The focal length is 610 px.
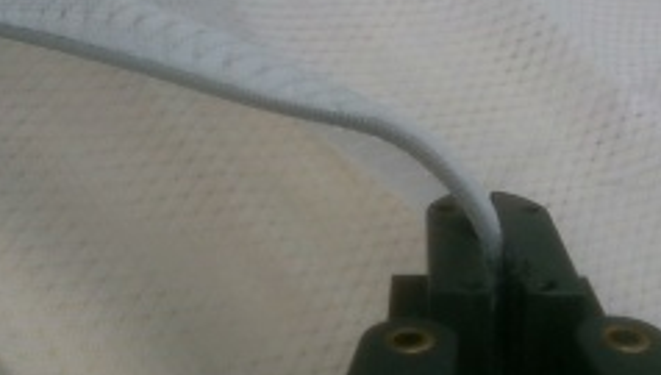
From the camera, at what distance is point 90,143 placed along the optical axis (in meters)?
0.20

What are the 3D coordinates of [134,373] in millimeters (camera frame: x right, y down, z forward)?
(-52, 51, 174)

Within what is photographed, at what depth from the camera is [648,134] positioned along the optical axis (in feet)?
0.77

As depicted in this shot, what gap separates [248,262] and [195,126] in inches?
1.98

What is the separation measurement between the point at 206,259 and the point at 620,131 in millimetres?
166

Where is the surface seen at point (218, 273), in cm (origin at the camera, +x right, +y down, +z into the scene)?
(-3.3, 2.6, 19.0)

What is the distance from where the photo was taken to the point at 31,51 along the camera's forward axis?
212mm

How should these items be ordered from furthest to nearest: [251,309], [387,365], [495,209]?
[251,309]
[495,209]
[387,365]

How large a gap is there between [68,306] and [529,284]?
14.4cm

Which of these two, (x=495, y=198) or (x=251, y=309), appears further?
(x=251, y=309)

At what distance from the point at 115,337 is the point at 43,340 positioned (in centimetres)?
1.8

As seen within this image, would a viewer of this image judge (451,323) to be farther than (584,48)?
No

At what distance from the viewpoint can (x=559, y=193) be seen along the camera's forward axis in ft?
0.71

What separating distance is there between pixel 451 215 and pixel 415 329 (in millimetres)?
34

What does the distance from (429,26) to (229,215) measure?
0.373 ft

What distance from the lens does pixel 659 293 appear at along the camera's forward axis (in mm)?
205

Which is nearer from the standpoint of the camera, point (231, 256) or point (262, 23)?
point (231, 256)

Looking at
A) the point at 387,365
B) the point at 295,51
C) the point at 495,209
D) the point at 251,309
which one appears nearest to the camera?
the point at 387,365

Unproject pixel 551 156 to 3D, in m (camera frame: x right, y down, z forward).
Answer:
(0.086, -0.012, 0.225)

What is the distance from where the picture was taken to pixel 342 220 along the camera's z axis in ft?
0.66

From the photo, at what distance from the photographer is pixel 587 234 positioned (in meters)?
0.21

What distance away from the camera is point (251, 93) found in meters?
0.12

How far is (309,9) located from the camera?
0.24 metres
